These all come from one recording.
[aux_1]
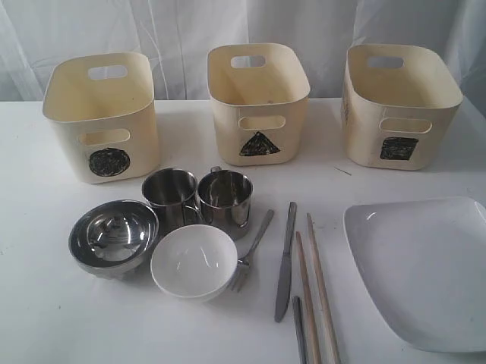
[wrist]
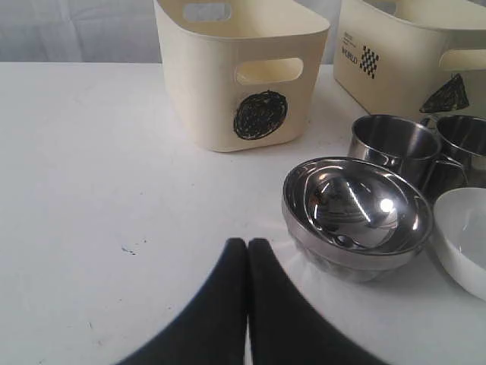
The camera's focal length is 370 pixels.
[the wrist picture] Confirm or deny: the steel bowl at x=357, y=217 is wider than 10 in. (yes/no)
No
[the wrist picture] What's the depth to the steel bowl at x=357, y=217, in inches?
12.2
